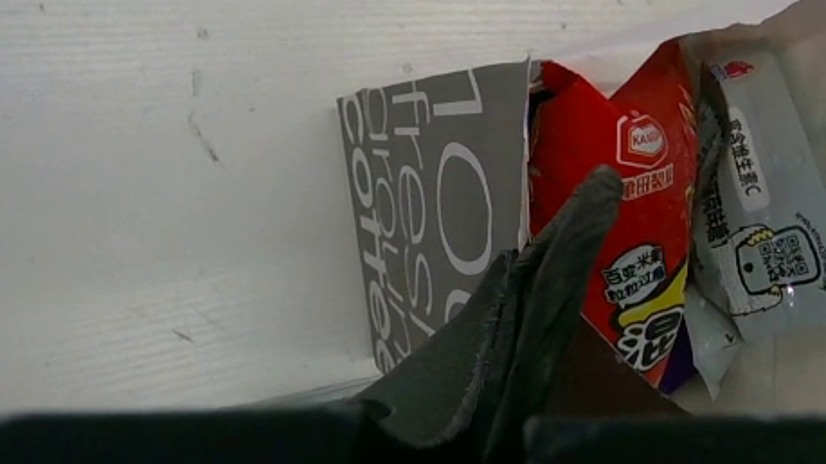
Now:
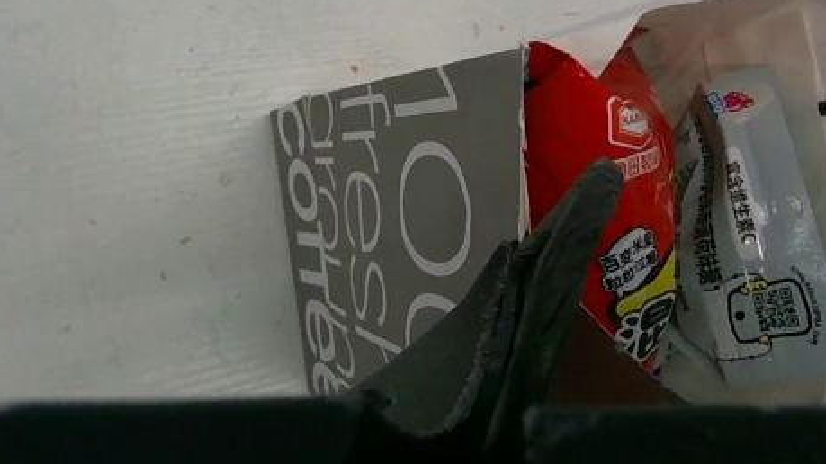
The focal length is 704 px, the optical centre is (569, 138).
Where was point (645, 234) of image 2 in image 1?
moved
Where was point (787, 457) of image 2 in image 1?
on the gripper
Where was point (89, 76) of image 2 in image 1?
out of view
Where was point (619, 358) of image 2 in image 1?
on the gripper
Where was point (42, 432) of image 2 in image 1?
on the gripper
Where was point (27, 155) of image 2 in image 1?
out of view
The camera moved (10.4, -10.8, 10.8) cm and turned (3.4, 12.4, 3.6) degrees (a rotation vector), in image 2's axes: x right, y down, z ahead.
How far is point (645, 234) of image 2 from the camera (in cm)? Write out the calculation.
In image 1: it moved, so can't triangulate
Estimated depth: about 15.9 cm
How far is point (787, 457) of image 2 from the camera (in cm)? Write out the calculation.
In image 1: it moves with the camera, so can't triangulate
Estimated depth: about 3.3 cm
